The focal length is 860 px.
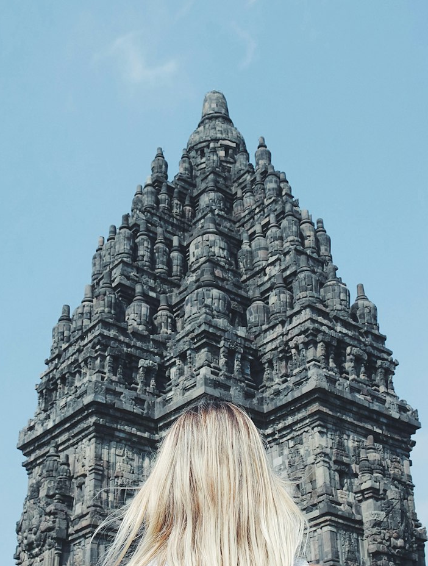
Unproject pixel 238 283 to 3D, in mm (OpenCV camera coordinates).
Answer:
(899, 39, 31286)

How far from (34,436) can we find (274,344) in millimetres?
8283

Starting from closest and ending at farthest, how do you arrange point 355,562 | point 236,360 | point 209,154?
point 355,562
point 236,360
point 209,154

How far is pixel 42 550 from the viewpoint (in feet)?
79.2

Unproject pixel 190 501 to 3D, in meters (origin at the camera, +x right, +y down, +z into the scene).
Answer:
(-0.07, 0.64, 2.46)

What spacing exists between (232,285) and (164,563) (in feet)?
93.1

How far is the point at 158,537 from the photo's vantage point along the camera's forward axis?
2.49 m

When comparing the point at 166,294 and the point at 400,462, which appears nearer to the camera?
the point at 400,462

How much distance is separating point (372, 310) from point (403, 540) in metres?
8.87

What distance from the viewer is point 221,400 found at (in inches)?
108

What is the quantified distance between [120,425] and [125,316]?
16.3ft

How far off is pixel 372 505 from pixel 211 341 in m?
7.18

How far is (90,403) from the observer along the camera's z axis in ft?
82.5

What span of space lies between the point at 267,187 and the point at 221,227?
2.60 metres

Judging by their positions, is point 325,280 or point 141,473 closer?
point 141,473

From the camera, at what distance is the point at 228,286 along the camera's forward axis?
99.3ft

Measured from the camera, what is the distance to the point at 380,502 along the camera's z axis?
2403 centimetres

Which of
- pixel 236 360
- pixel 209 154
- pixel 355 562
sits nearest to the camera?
pixel 355 562

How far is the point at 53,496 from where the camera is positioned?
24584mm

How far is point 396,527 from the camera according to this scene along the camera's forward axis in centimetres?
2361

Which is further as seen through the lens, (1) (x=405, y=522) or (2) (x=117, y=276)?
(2) (x=117, y=276)

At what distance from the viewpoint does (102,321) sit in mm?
27387

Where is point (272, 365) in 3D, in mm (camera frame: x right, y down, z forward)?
(1895, 2688, 27758)
